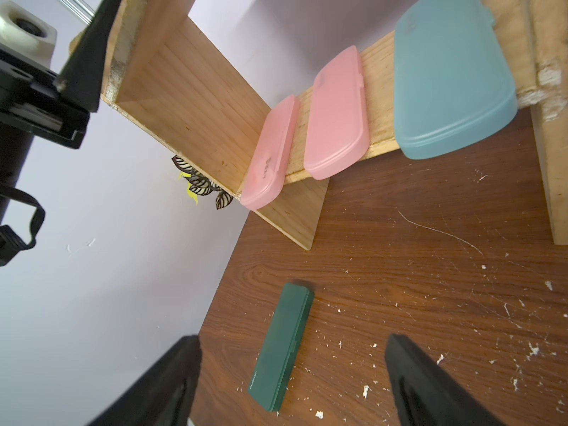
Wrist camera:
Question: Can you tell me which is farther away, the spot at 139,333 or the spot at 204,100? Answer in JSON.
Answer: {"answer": "spot at 139,333"}

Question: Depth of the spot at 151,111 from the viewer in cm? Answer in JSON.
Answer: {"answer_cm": 35.4}

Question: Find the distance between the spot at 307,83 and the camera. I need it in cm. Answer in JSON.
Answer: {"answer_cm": 59.3}

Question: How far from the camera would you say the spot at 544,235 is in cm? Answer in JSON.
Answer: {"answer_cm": 27.8}

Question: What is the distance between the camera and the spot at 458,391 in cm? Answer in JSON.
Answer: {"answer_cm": 6.3}

